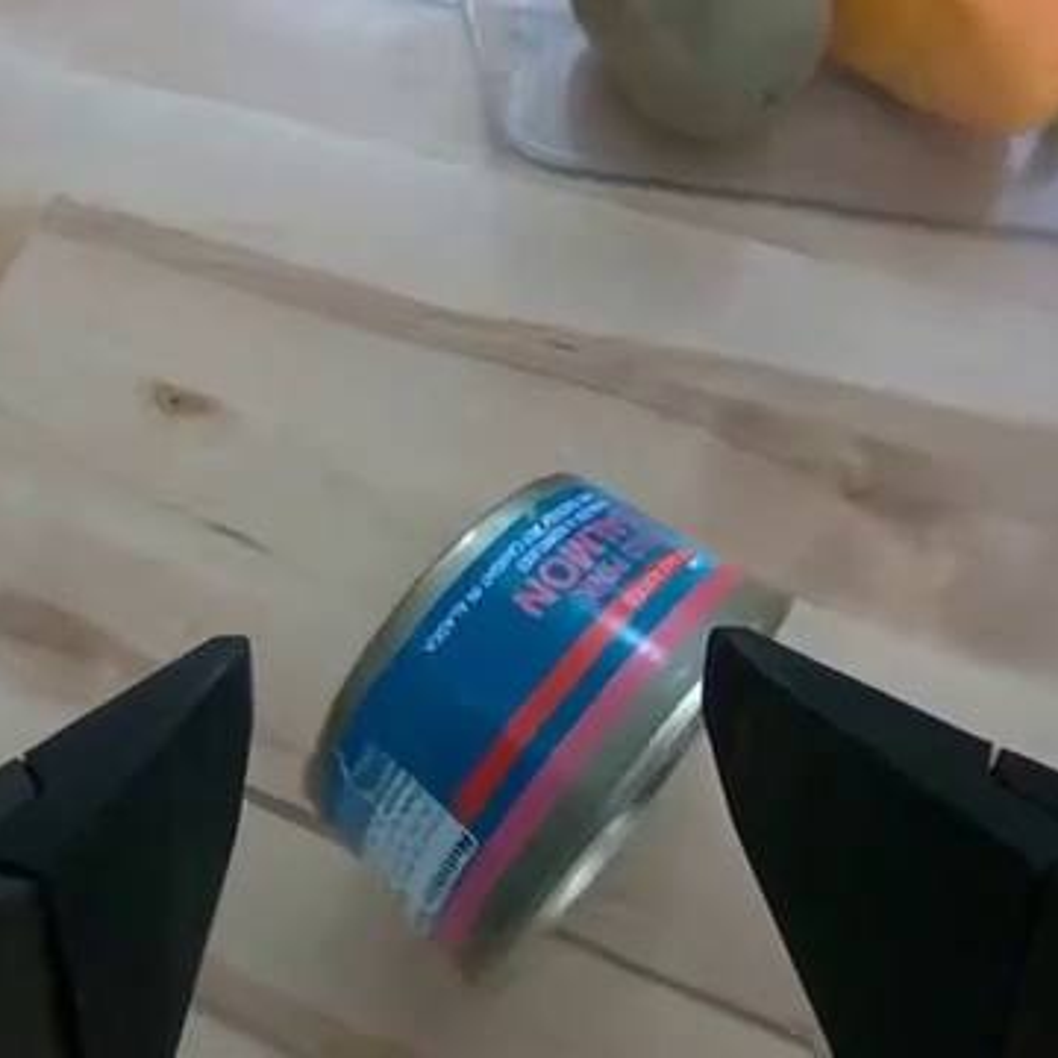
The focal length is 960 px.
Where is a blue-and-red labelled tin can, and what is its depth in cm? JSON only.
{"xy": [515, 718], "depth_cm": 13.4}
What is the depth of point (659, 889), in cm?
19.9
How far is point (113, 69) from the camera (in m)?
0.292
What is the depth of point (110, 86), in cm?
29.0
